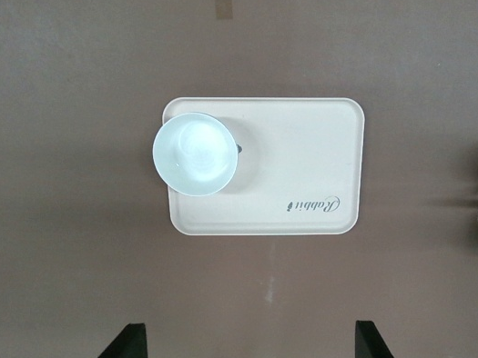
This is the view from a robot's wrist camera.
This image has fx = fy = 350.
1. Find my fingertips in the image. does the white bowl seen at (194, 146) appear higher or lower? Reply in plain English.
The white bowl seen at (194, 146) is higher in the image.
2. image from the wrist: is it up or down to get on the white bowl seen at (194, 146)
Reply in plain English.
Up from the camera's view.
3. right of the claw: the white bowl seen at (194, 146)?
no
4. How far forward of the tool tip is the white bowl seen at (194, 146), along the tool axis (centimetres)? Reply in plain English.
Still 38.1cm.
